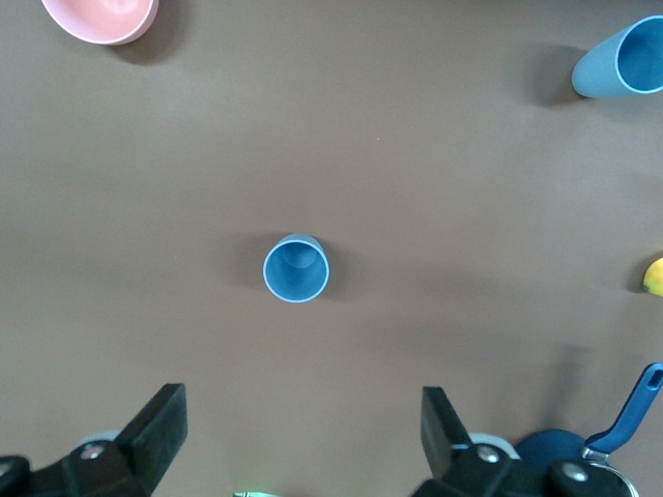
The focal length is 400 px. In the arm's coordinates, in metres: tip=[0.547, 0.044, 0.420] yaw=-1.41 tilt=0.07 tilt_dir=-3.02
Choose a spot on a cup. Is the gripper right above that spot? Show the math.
Cup: at (295, 269)
Spot straight below the gripper: (323, 246)
Error right in the image ≈ -0.042 m
Error up in the image ≈ -0.047 m
Image right, in the arm's axes = (cos(yaw), sin(yaw)) = (cos(-1.41), sin(-1.41)) = (0.160, -0.987)
Image up, in the arm's axes = (-sin(yaw), cos(yaw)) = (0.987, 0.160)
Move = error right × image right + error up × image up = -0.042 × (0.160, -0.987) + (-0.047) × (0.987, 0.160) = (-0.053, 0.034) m
Goal = tip + move = (0.547, 0.044) + (-0.053, 0.034) = (0.494, 0.078) m
Length of the move = √((-0.053)² + 0.034²) = 0.063 m
Lined up (within 0.02 m)? 0.063 ≥ 0.02, so no
